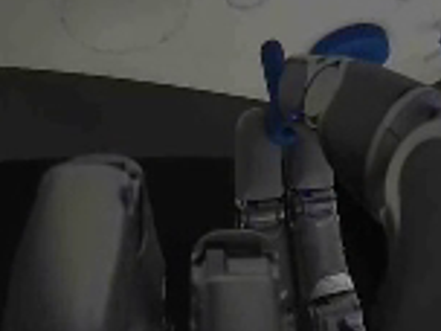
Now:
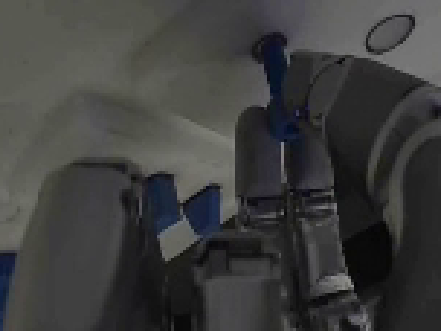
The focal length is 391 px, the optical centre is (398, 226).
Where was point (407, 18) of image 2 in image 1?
out of view
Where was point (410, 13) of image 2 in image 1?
out of view
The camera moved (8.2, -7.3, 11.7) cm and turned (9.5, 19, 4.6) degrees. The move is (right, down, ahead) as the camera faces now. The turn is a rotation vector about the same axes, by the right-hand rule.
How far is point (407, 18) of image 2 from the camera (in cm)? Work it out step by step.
Match in image 1: out of view, so can't triangulate
Estimated depth ≈ 14.7 cm
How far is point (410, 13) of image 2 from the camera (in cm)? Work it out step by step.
Match in image 1: out of view, so can't triangulate
Estimated depth ≈ 14.5 cm
